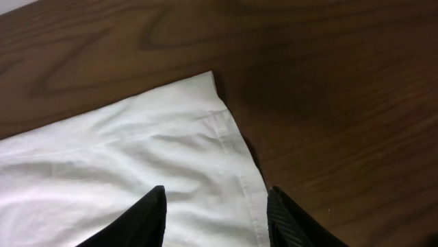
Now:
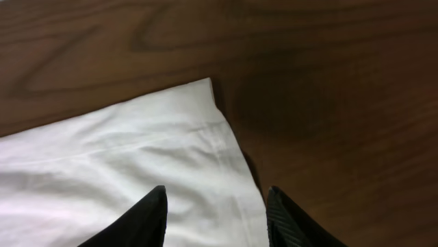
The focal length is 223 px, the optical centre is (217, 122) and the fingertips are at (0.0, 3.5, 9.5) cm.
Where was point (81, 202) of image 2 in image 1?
[101, 186]
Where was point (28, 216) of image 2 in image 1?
[53, 200]
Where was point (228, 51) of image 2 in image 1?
[227, 46]
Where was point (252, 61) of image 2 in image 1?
[250, 54]
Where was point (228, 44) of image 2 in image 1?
[227, 40]
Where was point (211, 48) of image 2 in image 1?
[211, 44]
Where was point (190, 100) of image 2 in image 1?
[194, 92]
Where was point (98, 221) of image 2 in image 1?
[116, 202]
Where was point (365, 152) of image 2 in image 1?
[352, 132]
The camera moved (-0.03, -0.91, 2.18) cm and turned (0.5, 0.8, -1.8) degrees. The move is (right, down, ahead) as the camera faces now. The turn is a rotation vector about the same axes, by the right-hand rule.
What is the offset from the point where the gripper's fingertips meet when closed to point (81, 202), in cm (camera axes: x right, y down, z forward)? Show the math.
Match in image 1: (101, 186)
Lens distortion: small
With the camera's turn undone = (101, 186) rotated by (-0.5, -0.8, 1.8) degrees = (95, 185)
Disparity in y = 185 − 202 = -17 px
Pixels from centre = 185 − 122 = 63 px
Depth = (focal length × move down − pixels from centre × move ahead) / disparity = (223 × (-0.91) − 63 × 2.18) / (-17) = (-202.93 − 137.34) / (-17) = -340.27 / (-17) = 20.0 cm
Right of the camera = (x − centre x) × depth / focal length = (81 − 217) × 20.0 / 223 = -12.2 cm
Down from the camera = (y − centre y) × depth / focal length = (202 − 122) × 20.0 / 223 = 7.2 cm
From the fingertips = (right, down, depth) − fingertips = (-12.2, 7.2, 20.0) − (0.0, 3.5, 9.5) = (-12.2, 3.7, 10.5) cm
Is that point where the fingertips would close? no
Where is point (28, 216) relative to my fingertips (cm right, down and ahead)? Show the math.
Match in image 1: (53, 200)
Lens distortion: small
With the camera's turn undone = (53, 200) rotated by (-0.5, -0.8, 1.8) degrees = (45, 198)
Disparity in y = 198 − 216 = -18 px
Pixels from centre = 198 − 122 = 76 px
Depth = (focal length × move down − pixels from centre × move ahead) / disparity = (223 × (-0.91) − 76 × 2.18) / (-18) = (-202.93 − 165.68) / (-18) = -368.61 / (-18) = 20.5 cm
Right of the camera ≈ -17.6 cm
Down from the camera ≈ 8.7 cm
From the fingertips = (right, down, depth) − fingertips = (-17.6, 8.7, 20.5) − (0.0, 3.5, 9.5) = (-17.6, 5.2, 11.0) cm
Is that point where the fingertips would close? no
